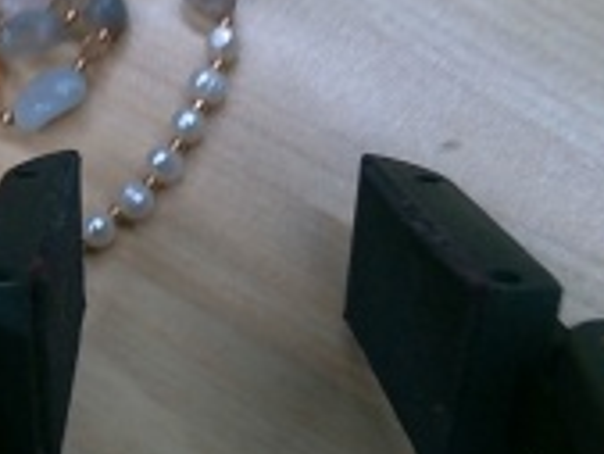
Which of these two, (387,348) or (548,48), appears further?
(548,48)

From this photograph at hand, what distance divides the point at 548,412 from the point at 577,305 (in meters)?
0.046

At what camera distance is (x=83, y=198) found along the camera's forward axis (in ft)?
0.373

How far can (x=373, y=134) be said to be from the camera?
4.70 inches

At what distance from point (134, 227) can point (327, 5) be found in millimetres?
46

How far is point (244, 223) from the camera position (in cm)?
11.5

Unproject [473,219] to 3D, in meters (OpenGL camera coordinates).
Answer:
(0.017, 0.001, -0.084)

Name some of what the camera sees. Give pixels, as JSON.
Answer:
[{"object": "bracelet", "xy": [26, 44]}]

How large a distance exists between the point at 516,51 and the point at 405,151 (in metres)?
0.023

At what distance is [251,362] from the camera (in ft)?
0.366

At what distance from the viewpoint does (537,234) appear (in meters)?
0.119

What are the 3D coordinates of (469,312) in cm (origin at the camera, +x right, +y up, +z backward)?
(1.5, -0.8, -7.4)

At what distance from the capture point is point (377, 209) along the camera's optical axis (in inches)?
3.55

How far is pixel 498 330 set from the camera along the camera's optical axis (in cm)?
7.5

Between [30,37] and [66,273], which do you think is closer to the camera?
[66,273]

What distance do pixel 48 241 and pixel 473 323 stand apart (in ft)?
0.133

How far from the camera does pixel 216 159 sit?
116 millimetres
